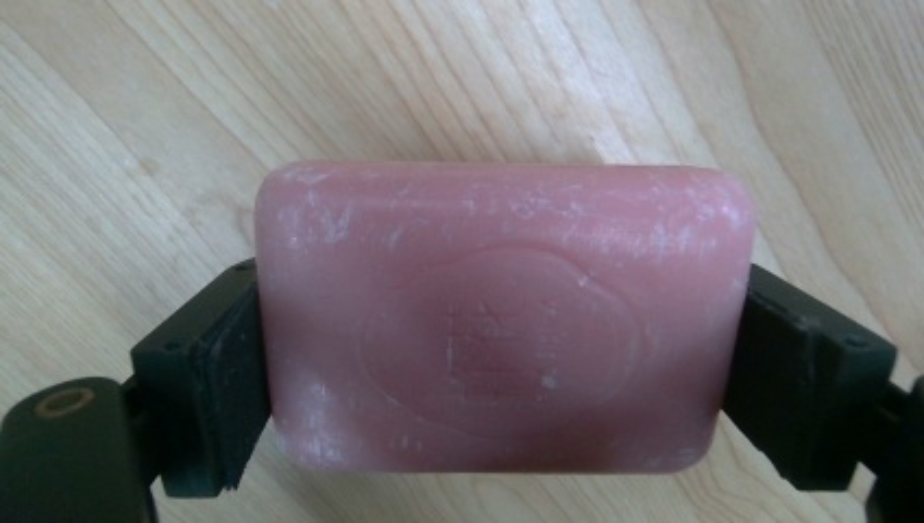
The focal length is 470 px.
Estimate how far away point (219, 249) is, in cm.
11.6
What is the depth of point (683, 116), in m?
0.107
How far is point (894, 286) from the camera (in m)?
0.117
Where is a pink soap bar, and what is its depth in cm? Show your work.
Location: (502, 299)
Opposite edges: (263, 315), (736, 320)
Size in the image = sqrt((736 - 263)^2 + (320 - 315)^2) = 473 px
Physical size ≈ 7.2 cm
Distance = focal length * physical size / size in the image = 470 * 7.2 / 473 = 7.2 cm
